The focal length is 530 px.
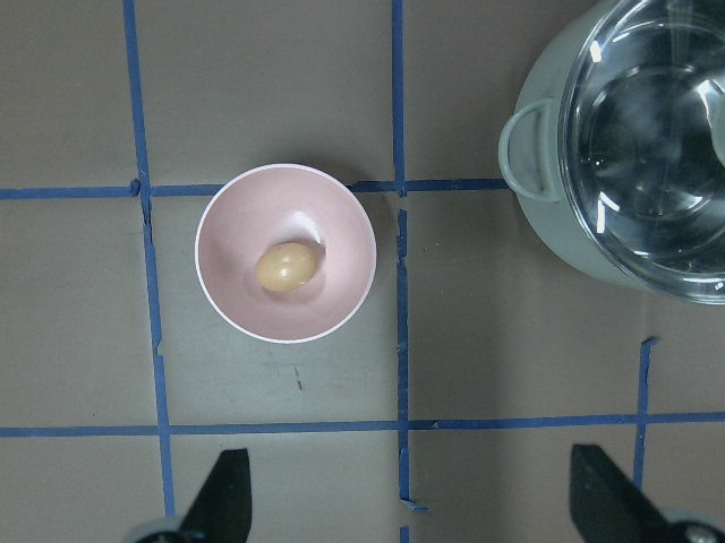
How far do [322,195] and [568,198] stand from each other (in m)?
0.20

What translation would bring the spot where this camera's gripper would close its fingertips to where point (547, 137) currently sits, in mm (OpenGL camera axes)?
(116, 153, -209)

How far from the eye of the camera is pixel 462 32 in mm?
470

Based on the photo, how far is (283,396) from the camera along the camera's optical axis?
0.52m

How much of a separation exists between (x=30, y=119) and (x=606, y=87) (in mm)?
508

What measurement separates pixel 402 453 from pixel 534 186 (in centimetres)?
29.9

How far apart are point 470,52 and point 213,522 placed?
1.500 ft

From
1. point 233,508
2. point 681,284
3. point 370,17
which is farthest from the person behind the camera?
point 370,17

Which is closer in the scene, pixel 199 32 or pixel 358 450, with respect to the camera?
pixel 199 32

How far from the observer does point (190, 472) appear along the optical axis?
532 millimetres

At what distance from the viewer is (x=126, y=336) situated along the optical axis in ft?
1.68

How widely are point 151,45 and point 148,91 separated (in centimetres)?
3.9

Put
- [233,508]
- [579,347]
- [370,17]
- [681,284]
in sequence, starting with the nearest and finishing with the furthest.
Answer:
[233,508]
[681,284]
[370,17]
[579,347]

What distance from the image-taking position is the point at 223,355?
514mm

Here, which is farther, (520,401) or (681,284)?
(520,401)

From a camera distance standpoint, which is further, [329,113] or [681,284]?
[329,113]

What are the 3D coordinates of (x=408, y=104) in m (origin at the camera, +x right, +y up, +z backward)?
(0.039, 0.154, -0.479)

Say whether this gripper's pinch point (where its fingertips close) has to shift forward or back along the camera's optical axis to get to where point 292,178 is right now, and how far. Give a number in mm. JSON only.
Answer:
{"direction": "forward", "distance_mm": 282}

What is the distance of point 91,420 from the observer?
52.3 cm

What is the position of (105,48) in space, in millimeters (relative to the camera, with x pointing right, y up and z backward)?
(-233, 203, -471)

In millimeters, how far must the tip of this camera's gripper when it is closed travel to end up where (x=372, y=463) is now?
394

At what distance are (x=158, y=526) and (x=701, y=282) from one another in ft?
1.80

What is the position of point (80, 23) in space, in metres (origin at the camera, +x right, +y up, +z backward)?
(-0.254, 0.224, -0.468)

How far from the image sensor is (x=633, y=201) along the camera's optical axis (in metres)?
0.45

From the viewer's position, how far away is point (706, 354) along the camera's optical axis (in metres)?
0.51

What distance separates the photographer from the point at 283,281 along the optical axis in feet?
1.54

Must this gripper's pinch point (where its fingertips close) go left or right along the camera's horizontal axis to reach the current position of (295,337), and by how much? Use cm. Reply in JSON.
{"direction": "left", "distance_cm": 7.3}
